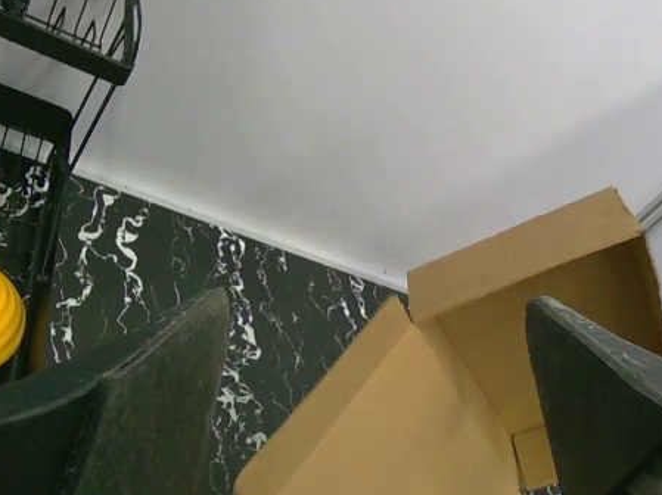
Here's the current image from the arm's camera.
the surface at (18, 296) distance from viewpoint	49.9 centimeters
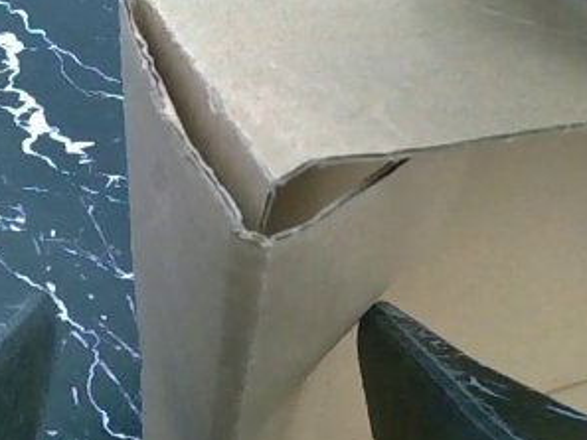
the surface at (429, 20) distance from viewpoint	12.9 centimeters
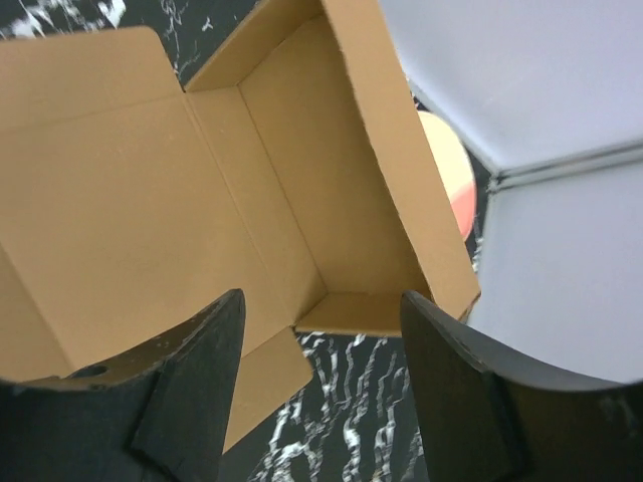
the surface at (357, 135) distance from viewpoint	32.7 centimeters
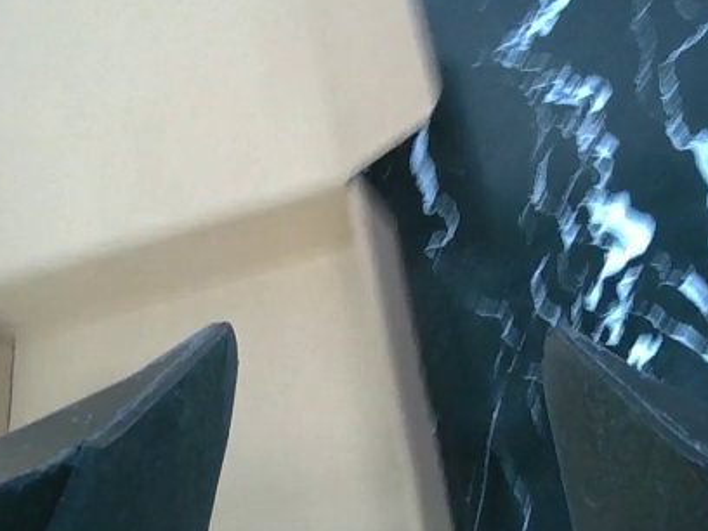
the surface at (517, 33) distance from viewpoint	38.2 centimeters
